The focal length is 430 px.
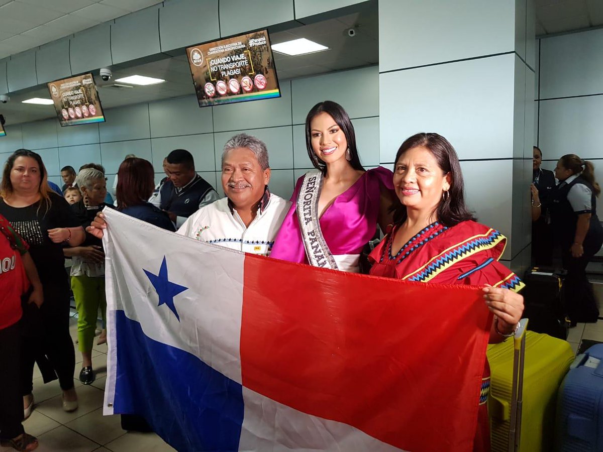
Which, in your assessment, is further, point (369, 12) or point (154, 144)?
point (154, 144)

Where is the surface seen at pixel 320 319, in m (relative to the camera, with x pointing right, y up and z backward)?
(0.06, -0.31, -1.43)

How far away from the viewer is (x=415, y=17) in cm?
296

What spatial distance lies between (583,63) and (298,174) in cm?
424

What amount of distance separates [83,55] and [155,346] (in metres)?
5.06

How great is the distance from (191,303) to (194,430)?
1.66ft

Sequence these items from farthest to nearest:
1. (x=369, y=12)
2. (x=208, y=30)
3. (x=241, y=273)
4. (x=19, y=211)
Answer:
(x=208, y=30)
(x=369, y=12)
(x=19, y=211)
(x=241, y=273)

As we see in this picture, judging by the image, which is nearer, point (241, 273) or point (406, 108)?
point (241, 273)

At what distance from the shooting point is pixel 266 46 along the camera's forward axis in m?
3.94

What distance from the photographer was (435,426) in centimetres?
122

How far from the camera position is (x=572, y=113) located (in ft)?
18.3

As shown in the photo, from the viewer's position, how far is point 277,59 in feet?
19.1

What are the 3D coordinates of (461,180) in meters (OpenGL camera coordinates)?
(0.54, 0.16, -1.46)

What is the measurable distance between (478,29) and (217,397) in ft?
8.70

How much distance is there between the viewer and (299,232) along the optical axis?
1.93 m

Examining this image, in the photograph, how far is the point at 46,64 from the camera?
19.8 feet

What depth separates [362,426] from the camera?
4.48 ft

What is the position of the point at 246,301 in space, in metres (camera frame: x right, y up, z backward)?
(-0.21, -0.28, -1.61)

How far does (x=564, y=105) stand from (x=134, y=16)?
5.43 meters

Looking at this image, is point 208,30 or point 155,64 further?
point 155,64

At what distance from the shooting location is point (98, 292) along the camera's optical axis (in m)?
3.50

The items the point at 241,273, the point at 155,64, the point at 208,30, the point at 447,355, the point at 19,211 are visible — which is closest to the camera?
the point at 447,355

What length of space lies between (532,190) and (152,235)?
10.4 feet
